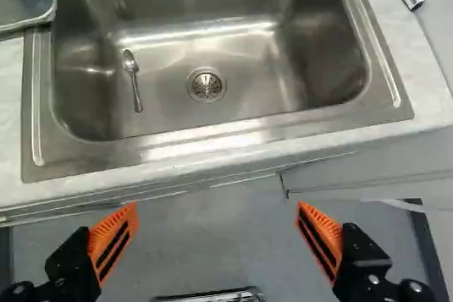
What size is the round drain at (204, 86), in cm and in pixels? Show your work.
Real span ≈ 10.4 cm
Endpoints: (192, 74), (217, 100)
Span in the image = √((217 − 192)² + (100 − 74)²) = 36 px
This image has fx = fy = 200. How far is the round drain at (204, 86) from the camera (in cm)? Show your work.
Distance = focal length × real span / span in the image = 200 × 10.4 / 36 = 57.8 cm
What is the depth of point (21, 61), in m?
0.33
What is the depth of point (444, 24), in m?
0.36
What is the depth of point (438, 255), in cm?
108.0
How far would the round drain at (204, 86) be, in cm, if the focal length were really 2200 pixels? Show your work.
Distance = focal length × real span / span in the image = 2200 × 10.4 / 36 = 635.6 cm
